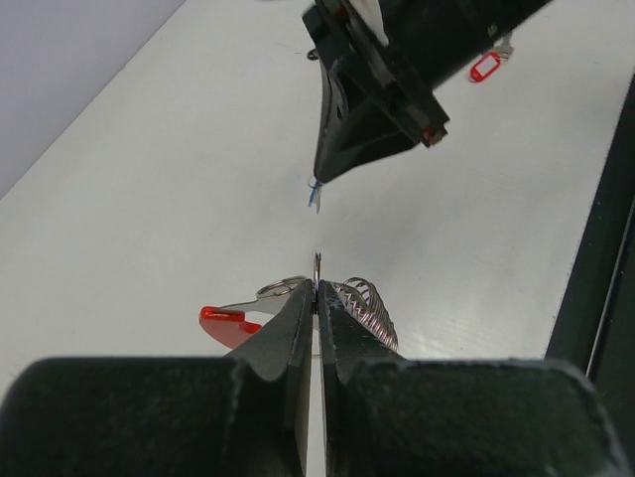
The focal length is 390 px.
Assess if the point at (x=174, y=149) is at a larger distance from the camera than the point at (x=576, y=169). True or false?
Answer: true
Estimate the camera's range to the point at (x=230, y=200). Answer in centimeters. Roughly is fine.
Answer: 47 cm
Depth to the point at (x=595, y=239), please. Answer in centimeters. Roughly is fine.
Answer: 37 cm
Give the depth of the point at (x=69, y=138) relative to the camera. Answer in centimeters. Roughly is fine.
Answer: 58 cm
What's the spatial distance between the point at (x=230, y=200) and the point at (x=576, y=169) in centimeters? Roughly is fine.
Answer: 38 cm
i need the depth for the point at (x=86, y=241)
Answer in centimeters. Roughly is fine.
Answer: 49 cm
